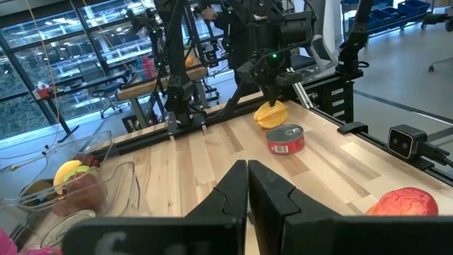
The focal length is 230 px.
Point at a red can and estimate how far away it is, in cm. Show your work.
Position in the image: (285, 138)
Opposite edges: (267, 139), (304, 139)
Size in the image = 304 − 267 = 37 px
Physical size ≈ 7.9 cm
Depth = focal length × physical size ÷ size in the image = 230 × 7.9 ÷ 37 = 49.1 cm
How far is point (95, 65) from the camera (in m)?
3.98
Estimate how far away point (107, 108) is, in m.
4.09
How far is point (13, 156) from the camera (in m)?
3.81
